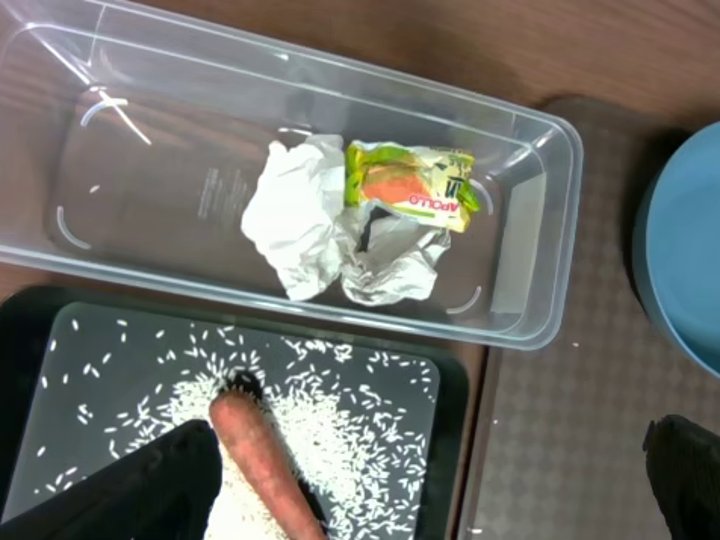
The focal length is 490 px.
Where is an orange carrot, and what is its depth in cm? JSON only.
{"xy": [265, 469], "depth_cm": 29.6}
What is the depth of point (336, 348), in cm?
33.3
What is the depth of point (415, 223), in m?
0.324
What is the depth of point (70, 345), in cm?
30.0
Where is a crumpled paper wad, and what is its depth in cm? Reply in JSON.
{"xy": [298, 224], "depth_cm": 30.1}
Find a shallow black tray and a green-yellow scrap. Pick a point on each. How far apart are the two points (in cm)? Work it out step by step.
Shallow black tray: at (26, 324), depth: about 29.0 cm
Green-yellow scrap: at (407, 182), depth: about 30.2 cm
Difference in the image plane: about 24.3 cm
Depth difference = 30.2 - 29.0 = 1.2 cm
Distance = sqrt(difference in the image plane^2 + depth difference^2) = sqrt(24.3^2 + 1.2^2) = 24.3 cm
